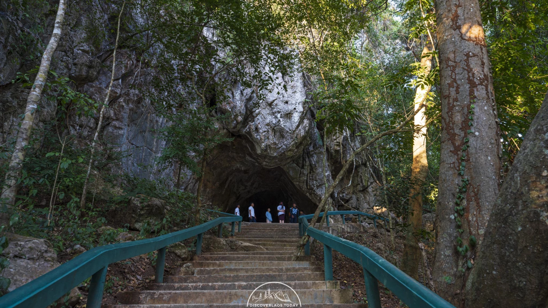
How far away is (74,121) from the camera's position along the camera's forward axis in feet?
28.7

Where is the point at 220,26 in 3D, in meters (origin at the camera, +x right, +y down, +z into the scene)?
(-1.29, -3.09, 6.90)

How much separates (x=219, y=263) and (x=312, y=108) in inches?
526

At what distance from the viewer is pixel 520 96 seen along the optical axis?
5.01 m

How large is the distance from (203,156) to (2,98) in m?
4.68

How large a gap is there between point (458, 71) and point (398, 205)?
5.45 m

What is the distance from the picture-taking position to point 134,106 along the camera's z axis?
11.5 metres

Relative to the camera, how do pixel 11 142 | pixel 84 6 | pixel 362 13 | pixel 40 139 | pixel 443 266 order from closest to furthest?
pixel 443 266 < pixel 11 142 < pixel 40 139 < pixel 362 13 < pixel 84 6

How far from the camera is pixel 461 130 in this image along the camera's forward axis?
2.68 m

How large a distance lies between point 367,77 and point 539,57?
5180mm

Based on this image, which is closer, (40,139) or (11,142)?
(11,142)

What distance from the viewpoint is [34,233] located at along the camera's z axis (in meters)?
3.74

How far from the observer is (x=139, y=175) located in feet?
34.7

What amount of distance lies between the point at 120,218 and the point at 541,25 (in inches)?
337

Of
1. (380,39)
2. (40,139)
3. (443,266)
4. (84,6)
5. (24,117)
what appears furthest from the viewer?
(380,39)

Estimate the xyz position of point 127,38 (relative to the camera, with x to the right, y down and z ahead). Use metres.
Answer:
(-4.96, -3.90, 9.64)

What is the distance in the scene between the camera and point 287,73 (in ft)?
26.2

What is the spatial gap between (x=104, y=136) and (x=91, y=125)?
0.50 metres

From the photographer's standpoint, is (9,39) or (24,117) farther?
(9,39)

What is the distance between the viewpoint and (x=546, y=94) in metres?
1.44

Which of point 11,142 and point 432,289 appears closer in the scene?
point 432,289

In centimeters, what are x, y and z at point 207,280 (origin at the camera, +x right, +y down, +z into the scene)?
(-82, 155, 350)

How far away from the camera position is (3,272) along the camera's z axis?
252cm
